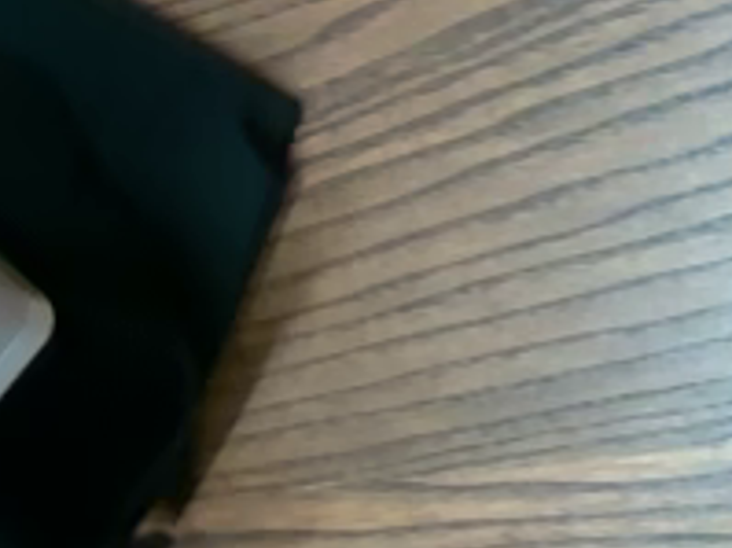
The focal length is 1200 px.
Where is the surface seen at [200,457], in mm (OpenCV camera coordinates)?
(-44, 52, 346)

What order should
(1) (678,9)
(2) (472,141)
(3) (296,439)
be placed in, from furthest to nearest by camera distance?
(3) (296,439) → (2) (472,141) → (1) (678,9)

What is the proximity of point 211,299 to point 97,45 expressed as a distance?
74 millimetres

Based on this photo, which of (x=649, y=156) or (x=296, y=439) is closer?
(x=649, y=156)

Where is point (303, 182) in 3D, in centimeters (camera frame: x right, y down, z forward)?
(-1.5, -2.3, 32.6)

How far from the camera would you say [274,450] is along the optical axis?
335 mm

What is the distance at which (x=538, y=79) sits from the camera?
11.50 inches

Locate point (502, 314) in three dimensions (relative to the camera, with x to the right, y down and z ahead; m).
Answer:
(0.034, 0.010, 0.299)

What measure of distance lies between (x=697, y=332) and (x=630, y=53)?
6.8 centimetres

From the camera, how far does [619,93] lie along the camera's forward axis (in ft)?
0.925

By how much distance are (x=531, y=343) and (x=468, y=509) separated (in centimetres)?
4.7

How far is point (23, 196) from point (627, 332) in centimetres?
16.1

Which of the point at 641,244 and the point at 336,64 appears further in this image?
the point at 336,64

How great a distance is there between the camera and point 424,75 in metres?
0.307

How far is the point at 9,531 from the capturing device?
0.280m

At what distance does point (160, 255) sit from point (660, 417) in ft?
0.468

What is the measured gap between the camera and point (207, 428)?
1.130 ft

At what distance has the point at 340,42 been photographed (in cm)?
31.8

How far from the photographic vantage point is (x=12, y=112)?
1.149 ft

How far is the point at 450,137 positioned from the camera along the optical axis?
304 mm

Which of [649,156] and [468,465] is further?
[468,465]

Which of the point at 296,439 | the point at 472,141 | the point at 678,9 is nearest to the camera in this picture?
the point at 678,9
